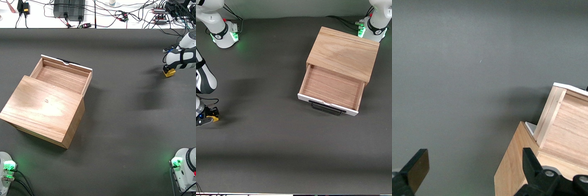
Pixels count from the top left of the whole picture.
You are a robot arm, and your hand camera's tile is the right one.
Along the gripper's pointing direction, would the drawer at (578, 128) lie beyond a 20 in advance?
no

how much do i slide the jaws over and up or down so they're lined up on the box at (519, 162)
right 4.1 in / down 5.9 in

Do I correct left or right to get aligned with the drawer at (578, 128)?
right

How far ahead, along the approach direction, is the box at (519, 162) from the gripper fingers?
11.4 in

